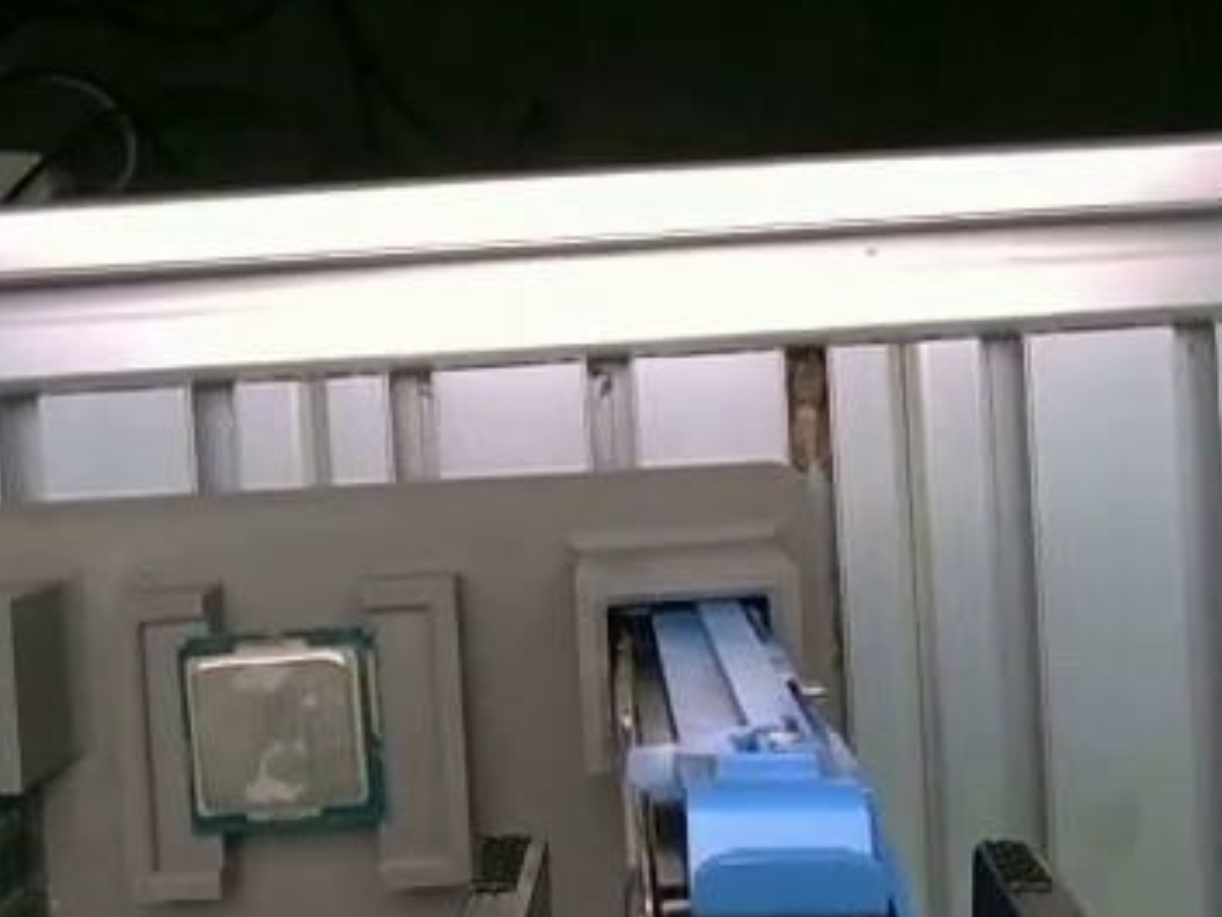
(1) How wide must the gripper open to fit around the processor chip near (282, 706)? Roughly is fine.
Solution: About 3 cm.
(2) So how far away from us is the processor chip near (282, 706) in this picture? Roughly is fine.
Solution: About 26 cm.
